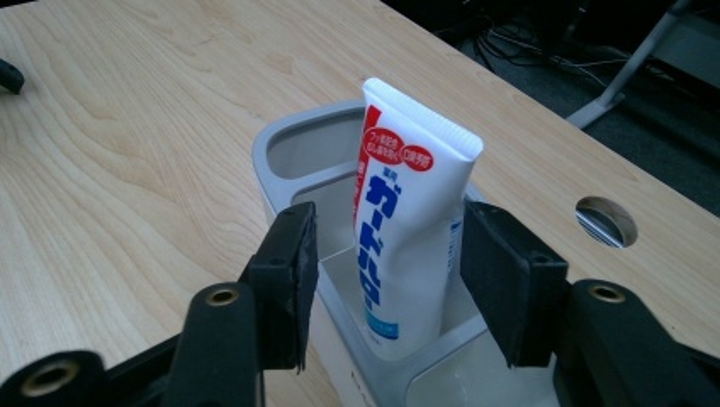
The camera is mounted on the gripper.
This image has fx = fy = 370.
Camera-wise, the surface at (x=189, y=102) or the grey holder at (x=291, y=143), which is closer?
Answer:
grey holder at (x=291, y=143)
Estimate depth: the surface at (x=556, y=56). (in cm)
Answer:
169.9
hey which is further back, the surface at (x=635, y=124) or the surface at (x=102, y=277)
Answer:
surface at (x=635, y=124)
From this vantage point, how far off is the surface at (x=77, y=92) (cm)?
Answer:
32.2
Say the depth of the surface at (x=661, y=209). (in cm)
Answer:
31.4
What's the length of the vector from the grey holder at (x=291, y=143) to the surface at (x=284, y=114) (cm)?
Answer:
18.1
